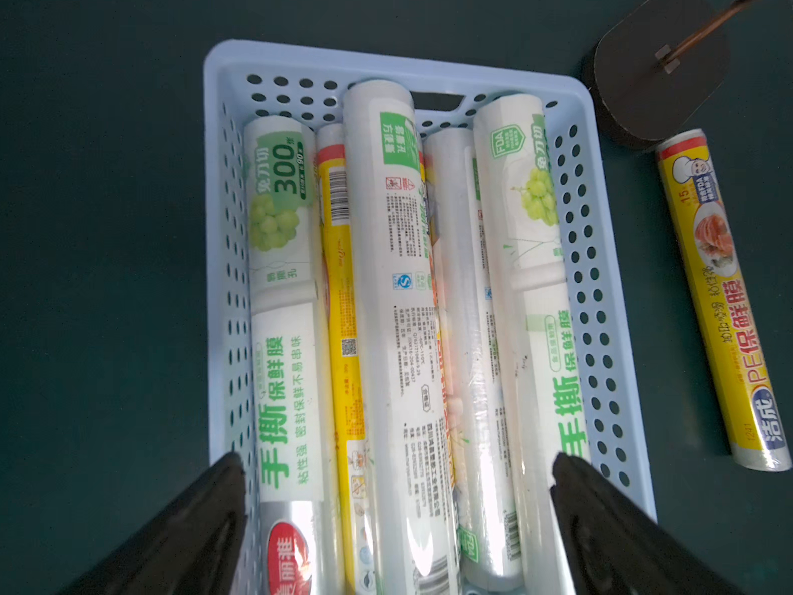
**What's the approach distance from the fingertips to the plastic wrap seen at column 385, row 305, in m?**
0.101 m in the pointing direction.

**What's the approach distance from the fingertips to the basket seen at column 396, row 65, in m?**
0.182 m in the pointing direction.

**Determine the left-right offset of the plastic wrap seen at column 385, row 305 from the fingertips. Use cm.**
Just about 1.1 cm left.

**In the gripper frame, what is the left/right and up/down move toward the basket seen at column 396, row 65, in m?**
The gripper should go 0.005 m left and 0.107 m up.

